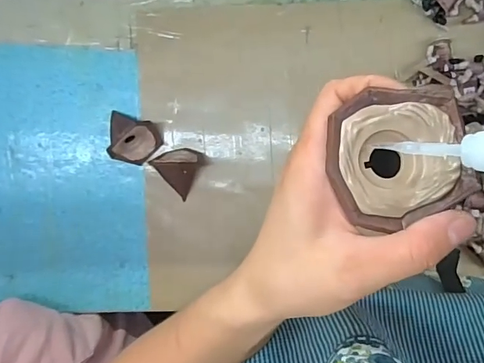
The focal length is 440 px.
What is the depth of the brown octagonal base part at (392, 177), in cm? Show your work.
Edge pixels: (326, 173), (475, 174)
Actual size: about 6.7 cm
Size in pixels = sqrt((475 - 326)^2 + (174 - 173)^2) = 149 px
Depth = focal length * actual size / size in pixels = 440 * 6.7 / 149 = 19.8 cm
